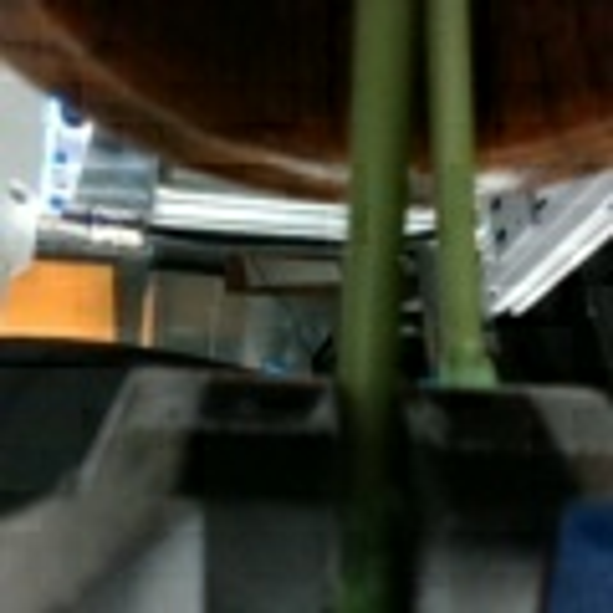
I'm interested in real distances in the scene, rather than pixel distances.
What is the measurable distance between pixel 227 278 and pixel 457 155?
1.634 meters

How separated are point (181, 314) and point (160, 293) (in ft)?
0.288

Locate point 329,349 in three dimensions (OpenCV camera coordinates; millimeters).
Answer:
(-5, 47, 1886)

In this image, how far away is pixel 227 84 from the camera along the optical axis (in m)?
0.079

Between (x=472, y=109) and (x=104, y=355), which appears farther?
(x=104, y=355)

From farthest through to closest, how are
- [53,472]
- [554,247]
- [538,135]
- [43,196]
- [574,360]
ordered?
1. [574,360]
2. [53,472]
3. [554,247]
4. [43,196]
5. [538,135]

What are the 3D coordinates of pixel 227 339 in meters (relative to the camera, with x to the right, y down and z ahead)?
(-0.315, 0.028, 2.335)

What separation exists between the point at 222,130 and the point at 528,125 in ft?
0.108

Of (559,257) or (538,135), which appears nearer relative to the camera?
(538,135)

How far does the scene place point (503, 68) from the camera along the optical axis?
8.7 centimetres

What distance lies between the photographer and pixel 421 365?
147.3cm

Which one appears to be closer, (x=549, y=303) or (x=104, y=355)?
(x=104, y=355)

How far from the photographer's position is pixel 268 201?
23.85 inches

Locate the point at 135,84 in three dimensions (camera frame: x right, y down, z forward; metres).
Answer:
(-0.018, -0.022, 0.071)

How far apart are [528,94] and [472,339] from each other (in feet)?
0.090

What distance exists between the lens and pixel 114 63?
0.228ft

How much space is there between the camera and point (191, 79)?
0.251 feet

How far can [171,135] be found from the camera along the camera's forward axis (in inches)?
3.05

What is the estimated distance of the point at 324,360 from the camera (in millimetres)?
1876

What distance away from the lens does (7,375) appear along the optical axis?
1.056m

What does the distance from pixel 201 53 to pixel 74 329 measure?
7.808ft

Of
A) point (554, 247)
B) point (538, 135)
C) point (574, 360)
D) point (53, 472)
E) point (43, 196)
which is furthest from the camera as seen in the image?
point (574, 360)

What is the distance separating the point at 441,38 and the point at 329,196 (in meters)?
0.021
